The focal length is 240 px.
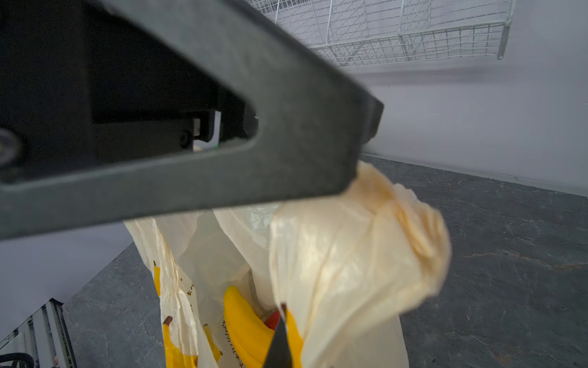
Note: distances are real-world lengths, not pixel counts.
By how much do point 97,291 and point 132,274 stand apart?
9.1 cm

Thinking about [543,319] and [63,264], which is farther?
[63,264]

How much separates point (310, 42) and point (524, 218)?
524 millimetres

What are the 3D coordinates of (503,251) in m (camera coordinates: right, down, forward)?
(0.331, 0.100, 0.373)

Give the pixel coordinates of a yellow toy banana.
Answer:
(243, 329)

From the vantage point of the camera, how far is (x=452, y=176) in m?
0.503

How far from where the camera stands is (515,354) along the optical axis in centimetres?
29.1

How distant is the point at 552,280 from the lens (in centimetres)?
33.0

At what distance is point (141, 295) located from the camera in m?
0.541

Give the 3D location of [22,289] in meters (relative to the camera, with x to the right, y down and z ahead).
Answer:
(-0.653, 0.238, 0.583)

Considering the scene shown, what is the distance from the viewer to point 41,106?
0.157ft

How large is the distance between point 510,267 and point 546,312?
2.41 inches

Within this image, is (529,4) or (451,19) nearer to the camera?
(529,4)

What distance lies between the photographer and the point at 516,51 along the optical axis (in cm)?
36.3

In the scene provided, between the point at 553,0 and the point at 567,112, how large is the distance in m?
0.161

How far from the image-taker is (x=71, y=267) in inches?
25.13

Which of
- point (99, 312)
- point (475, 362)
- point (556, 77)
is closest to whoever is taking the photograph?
point (475, 362)

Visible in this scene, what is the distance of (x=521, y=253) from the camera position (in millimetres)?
364
